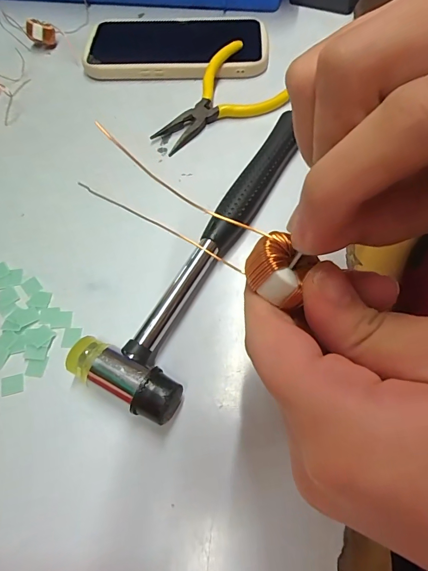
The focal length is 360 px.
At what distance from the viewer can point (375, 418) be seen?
74 millimetres

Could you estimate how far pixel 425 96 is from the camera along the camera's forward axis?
0.248 feet

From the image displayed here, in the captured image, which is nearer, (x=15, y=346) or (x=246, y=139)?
(x=15, y=346)

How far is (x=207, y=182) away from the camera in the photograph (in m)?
0.27

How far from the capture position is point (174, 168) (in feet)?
0.90

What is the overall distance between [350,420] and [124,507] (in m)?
0.14

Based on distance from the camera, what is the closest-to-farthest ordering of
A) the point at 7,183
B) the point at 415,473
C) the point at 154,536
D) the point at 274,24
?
the point at 415,473
the point at 154,536
the point at 7,183
the point at 274,24

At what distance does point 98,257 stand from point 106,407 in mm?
97

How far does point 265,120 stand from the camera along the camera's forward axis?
29.2 centimetres

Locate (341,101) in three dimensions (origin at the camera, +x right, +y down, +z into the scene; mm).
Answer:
(31, -45, 87)

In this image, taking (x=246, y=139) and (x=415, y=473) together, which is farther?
(x=246, y=139)

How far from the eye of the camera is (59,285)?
0.23 metres

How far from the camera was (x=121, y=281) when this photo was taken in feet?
0.75

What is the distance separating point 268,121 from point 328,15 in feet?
0.59

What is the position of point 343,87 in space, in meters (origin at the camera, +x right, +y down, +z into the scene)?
(0.031, -0.047, 0.085)

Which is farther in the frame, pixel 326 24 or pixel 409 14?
pixel 326 24

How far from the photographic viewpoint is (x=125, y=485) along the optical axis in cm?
17.4

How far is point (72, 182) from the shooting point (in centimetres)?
27.2

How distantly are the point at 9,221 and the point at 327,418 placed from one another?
0.834 feet

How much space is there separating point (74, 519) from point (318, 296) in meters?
0.16

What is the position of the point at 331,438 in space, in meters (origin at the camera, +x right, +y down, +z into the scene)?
(0.024, 0.032, 0.075)

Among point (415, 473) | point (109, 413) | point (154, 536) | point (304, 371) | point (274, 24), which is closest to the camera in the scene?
point (415, 473)

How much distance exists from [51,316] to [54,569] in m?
0.12
